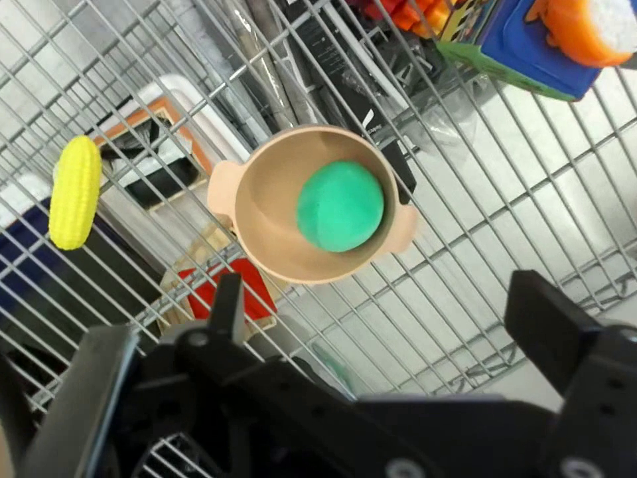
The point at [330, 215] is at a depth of 0.361 metres.
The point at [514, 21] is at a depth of 0.282 metres.
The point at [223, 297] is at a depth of 0.135 metres.
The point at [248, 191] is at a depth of 0.361 metres.
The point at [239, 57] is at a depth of 0.888 metres.
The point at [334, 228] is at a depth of 0.362 metres.
